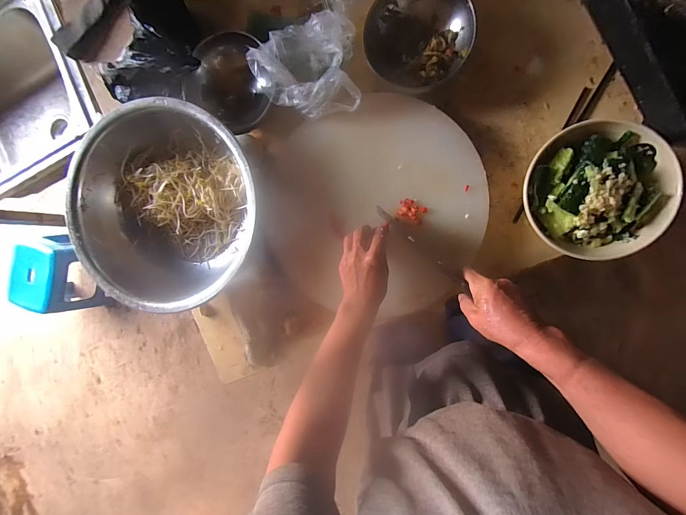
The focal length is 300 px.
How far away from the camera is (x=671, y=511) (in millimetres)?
271

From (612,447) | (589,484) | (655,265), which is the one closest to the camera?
(589,484)

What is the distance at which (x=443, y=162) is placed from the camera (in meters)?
0.510

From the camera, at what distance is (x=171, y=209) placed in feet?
1.926

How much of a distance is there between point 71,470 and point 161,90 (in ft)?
7.795

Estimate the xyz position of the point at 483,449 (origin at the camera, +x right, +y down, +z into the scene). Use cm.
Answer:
(13.7, 18.6, 29.1)

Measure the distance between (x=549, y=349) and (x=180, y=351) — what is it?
173.3 centimetres

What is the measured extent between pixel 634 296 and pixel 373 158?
132.4 centimetres

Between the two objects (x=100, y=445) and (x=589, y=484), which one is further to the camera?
(x=100, y=445)

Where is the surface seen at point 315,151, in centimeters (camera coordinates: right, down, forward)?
(-5.0, -19.4, 54.9)

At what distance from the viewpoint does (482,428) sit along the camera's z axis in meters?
0.322

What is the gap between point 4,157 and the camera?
3.550 ft

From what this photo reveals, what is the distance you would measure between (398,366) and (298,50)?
597 mm

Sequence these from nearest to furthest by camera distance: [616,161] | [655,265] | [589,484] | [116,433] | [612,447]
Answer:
[589,484], [612,447], [616,161], [655,265], [116,433]

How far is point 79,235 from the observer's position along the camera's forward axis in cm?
55.7

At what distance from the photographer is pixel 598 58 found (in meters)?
0.502

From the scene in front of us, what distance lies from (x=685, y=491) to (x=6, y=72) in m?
1.908

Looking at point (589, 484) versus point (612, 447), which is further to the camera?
point (612, 447)

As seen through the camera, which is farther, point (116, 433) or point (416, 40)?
point (116, 433)

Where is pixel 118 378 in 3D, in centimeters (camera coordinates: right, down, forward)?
(-128.8, 69.4, 171.6)

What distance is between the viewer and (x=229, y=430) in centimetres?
162.9

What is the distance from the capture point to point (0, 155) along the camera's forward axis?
1080 millimetres

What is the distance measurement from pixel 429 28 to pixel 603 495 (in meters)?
0.650
